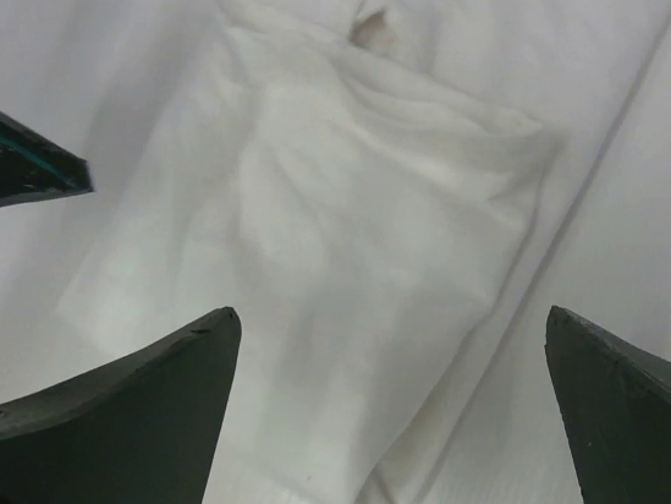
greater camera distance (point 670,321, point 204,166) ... Point 204,166
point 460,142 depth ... 24.3 cm
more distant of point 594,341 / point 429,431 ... Point 429,431
